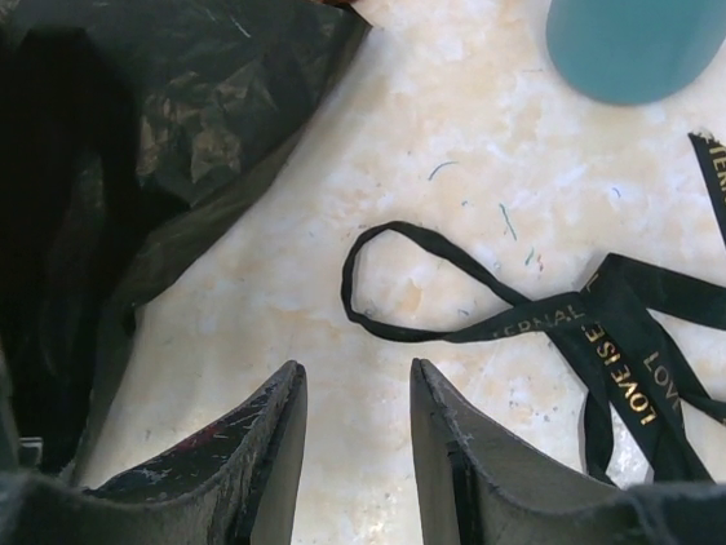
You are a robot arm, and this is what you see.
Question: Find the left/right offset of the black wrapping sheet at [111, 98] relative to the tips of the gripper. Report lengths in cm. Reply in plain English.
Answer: The off-center distance of the black wrapping sheet at [111, 98] from the gripper centerline is 14.7 centimetres to the left.

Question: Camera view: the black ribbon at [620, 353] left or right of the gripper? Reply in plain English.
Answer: The black ribbon at [620, 353] is positioned to the gripper's right.

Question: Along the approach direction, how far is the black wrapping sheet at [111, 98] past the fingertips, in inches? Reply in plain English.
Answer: Measured along the approach axis, the fingertips are short of the black wrapping sheet at [111, 98] by 8.5 inches.

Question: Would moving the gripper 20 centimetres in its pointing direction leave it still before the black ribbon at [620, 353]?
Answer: No

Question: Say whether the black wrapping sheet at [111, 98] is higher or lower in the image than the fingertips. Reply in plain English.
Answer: The black wrapping sheet at [111, 98] is higher in the image.

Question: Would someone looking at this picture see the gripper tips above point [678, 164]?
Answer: No.

